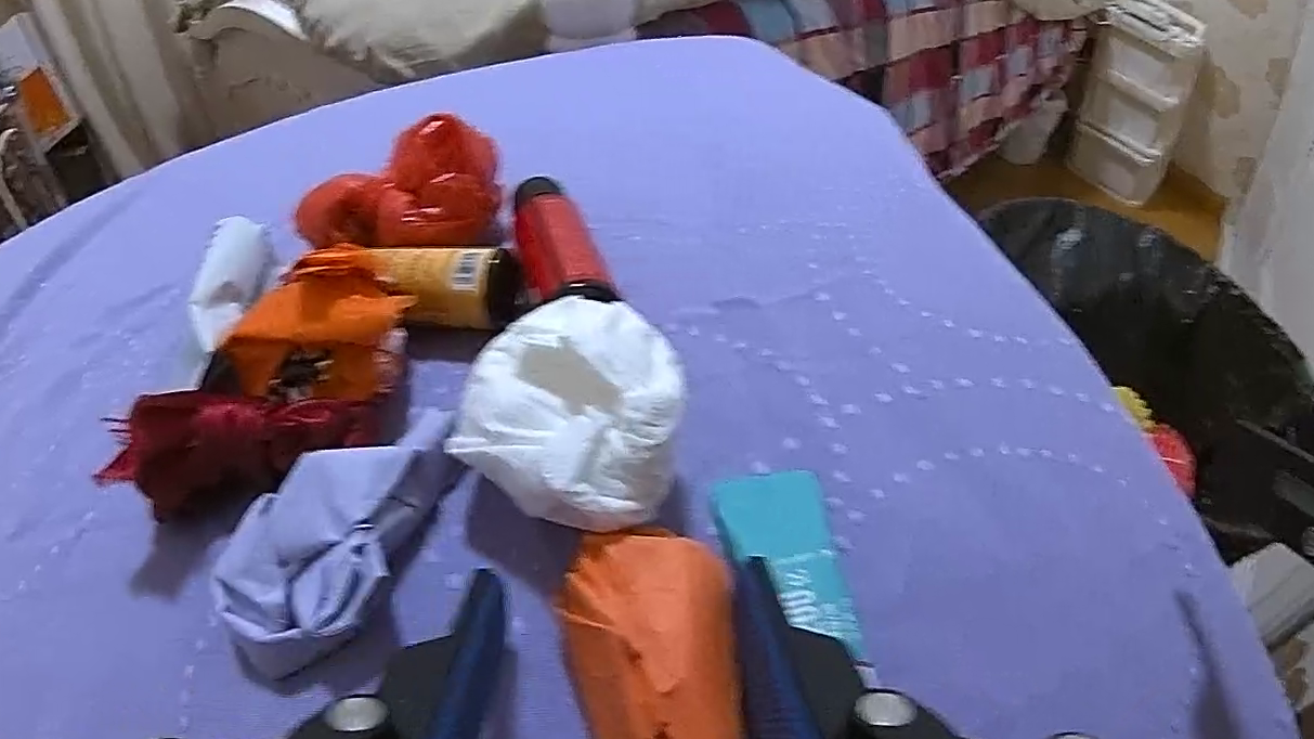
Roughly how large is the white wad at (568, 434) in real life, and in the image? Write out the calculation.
Physical size ≈ 4.6 cm
Opposite edges: (540, 518), (614, 302)
Apparent size = √((614 − 540)² + (518 − 302)²) = 228 px
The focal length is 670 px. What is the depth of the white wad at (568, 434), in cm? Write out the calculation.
Distance = focal length × physical size ÷ apparent size = 670 × 4.6 ÷ 228 = 13.5 cm
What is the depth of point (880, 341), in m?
0.170
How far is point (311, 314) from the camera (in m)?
0.148
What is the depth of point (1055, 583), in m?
0.120
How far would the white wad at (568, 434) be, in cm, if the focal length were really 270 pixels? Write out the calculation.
Distance = focal length × physical size ÷ apparent size = 270 × 4.6 ÷ 228 = 5.4 cm
